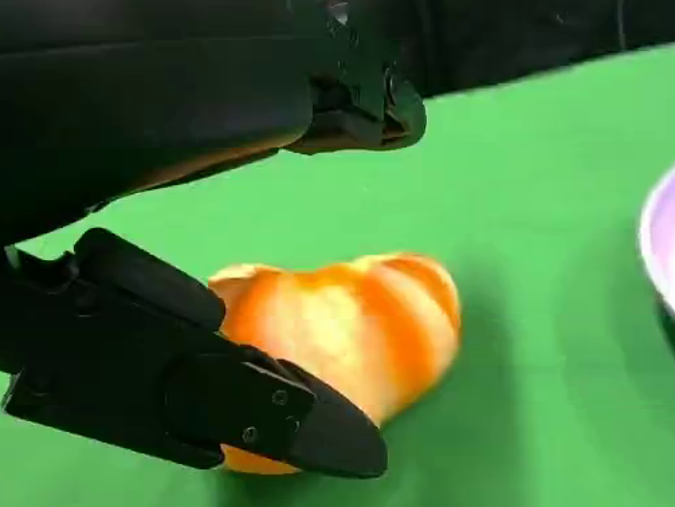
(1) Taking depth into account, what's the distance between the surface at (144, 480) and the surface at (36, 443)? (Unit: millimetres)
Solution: 67mm.
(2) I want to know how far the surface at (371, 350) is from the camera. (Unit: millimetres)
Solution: 151mm.
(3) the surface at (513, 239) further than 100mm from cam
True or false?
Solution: True.
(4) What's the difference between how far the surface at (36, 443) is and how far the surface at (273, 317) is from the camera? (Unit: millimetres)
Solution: 60mm.
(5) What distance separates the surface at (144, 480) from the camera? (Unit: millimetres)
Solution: 175mm.
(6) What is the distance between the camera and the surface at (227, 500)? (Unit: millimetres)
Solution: 159mm.
